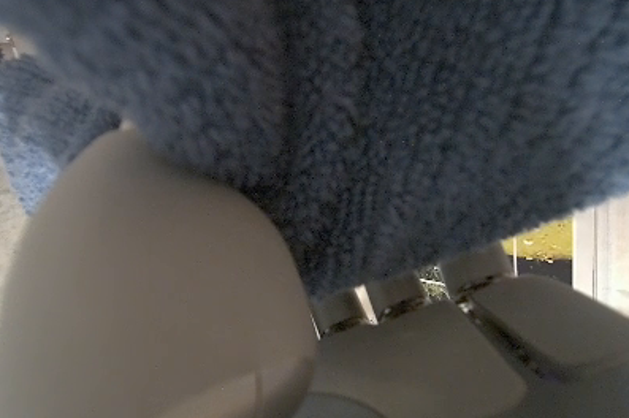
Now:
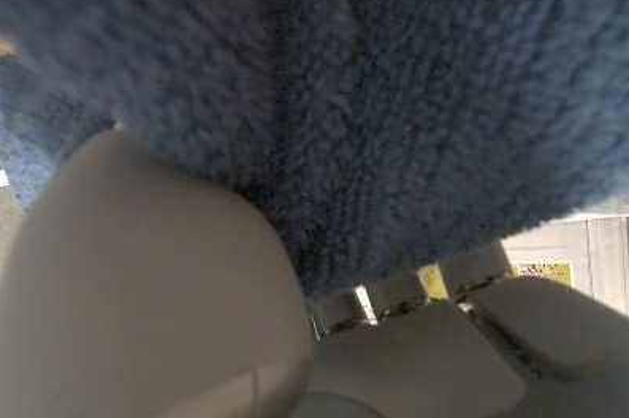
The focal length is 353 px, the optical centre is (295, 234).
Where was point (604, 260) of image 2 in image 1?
[614, 210]
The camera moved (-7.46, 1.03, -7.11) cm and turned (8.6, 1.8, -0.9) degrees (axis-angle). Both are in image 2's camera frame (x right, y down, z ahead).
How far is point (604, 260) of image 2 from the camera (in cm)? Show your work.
Same point in image 1: (614, 210)
Lens distortion: small
Without the rotation = (614, 210) rotated by (-8.6, -1.8, 0.9) degrees = (595, 268)
Disparity in x = 595 - 604 = -9 px, too small to triangulate
Estimated depth ≈ 55.2 cm
